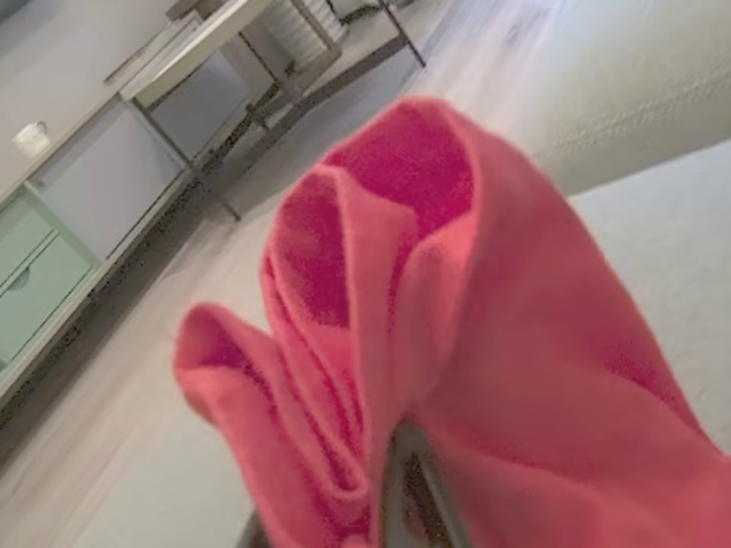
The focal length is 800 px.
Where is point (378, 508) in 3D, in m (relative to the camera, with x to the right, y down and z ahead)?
(0.001, 0.024, 0.080)

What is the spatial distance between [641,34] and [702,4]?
48 millimetres

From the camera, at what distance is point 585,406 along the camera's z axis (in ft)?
0.410

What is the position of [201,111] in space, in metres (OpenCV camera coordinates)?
(-0.589, -0.578, 2.963)

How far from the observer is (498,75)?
6.446 ft

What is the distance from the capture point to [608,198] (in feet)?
1.408

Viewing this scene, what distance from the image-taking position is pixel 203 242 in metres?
2.557

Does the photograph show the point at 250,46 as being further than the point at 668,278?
Yes

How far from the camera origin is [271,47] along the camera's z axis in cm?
340.6

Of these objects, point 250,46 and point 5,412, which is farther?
point 250,46

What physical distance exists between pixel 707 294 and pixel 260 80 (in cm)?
311.3

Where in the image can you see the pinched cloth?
(443, 269)

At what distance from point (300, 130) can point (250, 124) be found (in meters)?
0.431

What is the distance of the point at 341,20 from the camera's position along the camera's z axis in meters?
3.786

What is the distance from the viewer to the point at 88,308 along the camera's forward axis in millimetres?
2560

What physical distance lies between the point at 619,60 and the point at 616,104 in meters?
0.041

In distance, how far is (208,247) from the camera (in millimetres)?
2473
